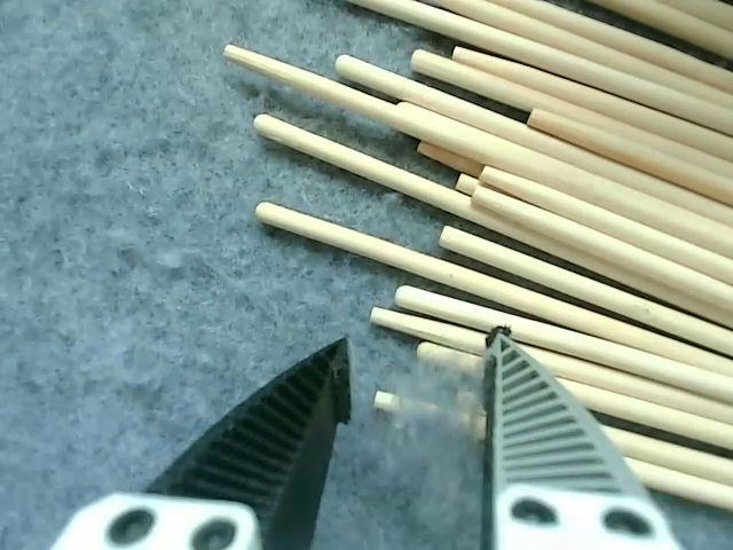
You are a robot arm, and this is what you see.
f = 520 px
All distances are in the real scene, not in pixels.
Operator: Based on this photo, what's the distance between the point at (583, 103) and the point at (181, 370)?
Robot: 13 centimeters.
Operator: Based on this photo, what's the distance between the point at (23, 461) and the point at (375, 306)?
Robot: 11 centimeters.
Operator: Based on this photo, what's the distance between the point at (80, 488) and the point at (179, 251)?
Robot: 7 centimeters.
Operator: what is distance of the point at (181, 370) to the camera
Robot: 14 centimeters.
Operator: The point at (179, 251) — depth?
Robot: 14 centimeters.
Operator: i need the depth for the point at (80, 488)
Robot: 14 centimeters.
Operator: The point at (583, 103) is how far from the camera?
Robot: 14 centimeters.
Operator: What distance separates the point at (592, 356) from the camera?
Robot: 13 centimeters.
